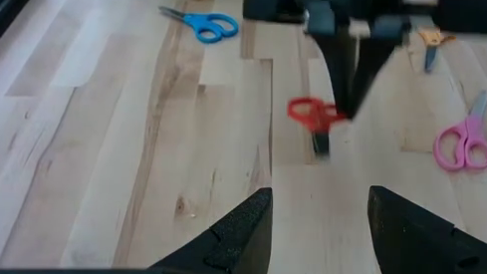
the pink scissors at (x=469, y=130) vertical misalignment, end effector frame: 48 mm down
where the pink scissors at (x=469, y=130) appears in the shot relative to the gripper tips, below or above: above
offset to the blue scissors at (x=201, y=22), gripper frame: 134 mm left; 61 mm up; 372 mm forward
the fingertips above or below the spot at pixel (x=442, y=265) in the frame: above
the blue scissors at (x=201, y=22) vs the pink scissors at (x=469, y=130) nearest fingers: pink scissors
